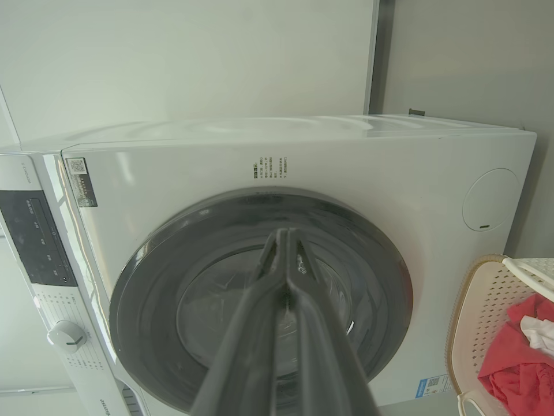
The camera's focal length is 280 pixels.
The surface at (49,128) has a depth from the camera of 991 mm.
The camera sees the surface at (325,189) at a depth of 425 mm.
The surface at (323,55) has a depth from the camera of 956 mm.
In this photo, of the surface at (526,374) and the surface at (180,113), the one closer to the camera is the surface at (526,374).
Looking at the surface at (396,216) and the surface at (473,62), the camera sits closer to the surface at (396,216).
